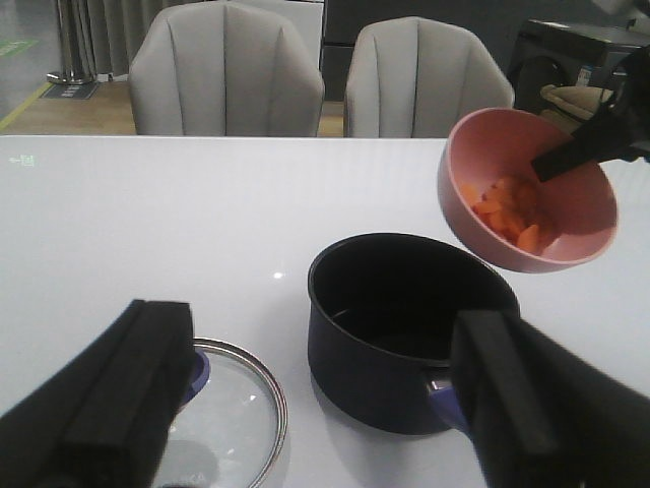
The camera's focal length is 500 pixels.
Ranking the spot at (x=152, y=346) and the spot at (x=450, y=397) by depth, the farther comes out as the spot at (x=450, y=397).
